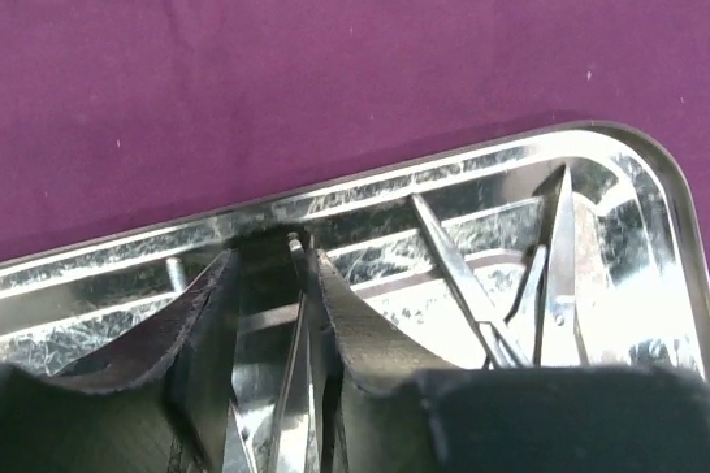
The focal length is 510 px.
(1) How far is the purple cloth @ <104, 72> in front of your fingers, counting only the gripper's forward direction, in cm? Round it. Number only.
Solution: 4
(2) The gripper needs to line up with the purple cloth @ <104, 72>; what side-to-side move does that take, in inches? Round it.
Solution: 2 to the left
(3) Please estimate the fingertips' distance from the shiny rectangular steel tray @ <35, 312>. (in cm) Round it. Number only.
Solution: 7
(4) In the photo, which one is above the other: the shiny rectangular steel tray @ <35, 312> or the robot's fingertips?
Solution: the robot's fingertips
